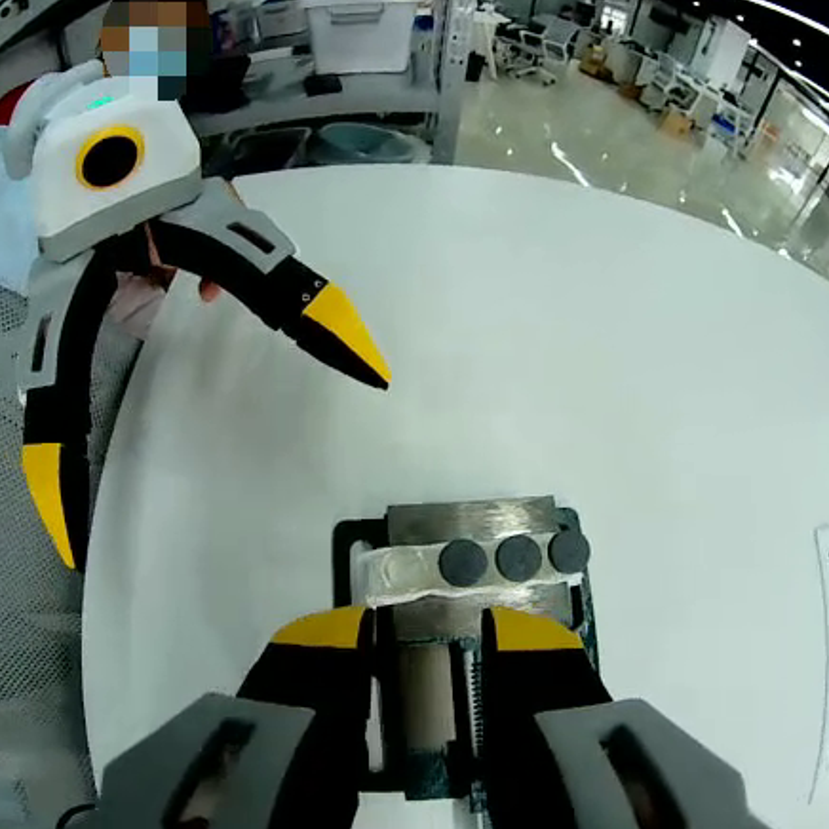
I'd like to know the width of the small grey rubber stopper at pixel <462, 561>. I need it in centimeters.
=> Just about 1.8 cm.
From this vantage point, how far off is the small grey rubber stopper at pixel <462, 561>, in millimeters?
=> It's about 144 mm away.
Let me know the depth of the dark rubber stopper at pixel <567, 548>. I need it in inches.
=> About 5.9 in from the camera.
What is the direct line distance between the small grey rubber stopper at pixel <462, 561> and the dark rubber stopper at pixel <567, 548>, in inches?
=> Approximately 1.7 in.
